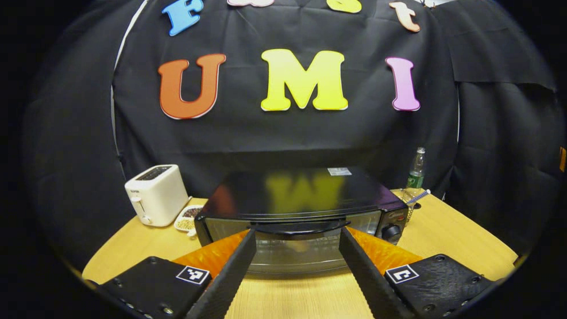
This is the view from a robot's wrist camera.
Operator: How far off is the shut oven seen at x=302, y=218 from the point at x=388, y=25 (inches)? Leave out the unit.
Robot: 39.0
Operator: Need the closer of the shut oven seen at x=302, y=218 and the point at x=388, y=25 to the camera.
Robot: shut oven seen at x=302, y=218
Operator: The point at x=326, y=72 is further than the point at x=374, y=184 by how much (inches)? Leave out the unit.
Robot: 11.3
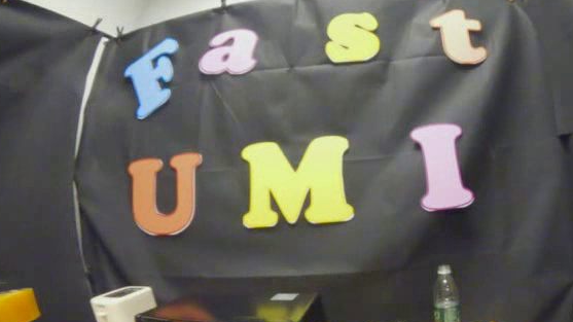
Operator: How far off is the point at x=528, y=187 from the point at x=228, y=269 (inches)? Leave out the unit.
Robot: 39.9
Operator: Need the closer of the point at x=528, y=187 and the point at x=453, y=47 to the camera.
Robot: point at x=528, y=187
Operator: The point at x=312, y=40 is further than the point at x=274, y=256 by how much (inches)? Leave out the unit.
Robot: 9.7
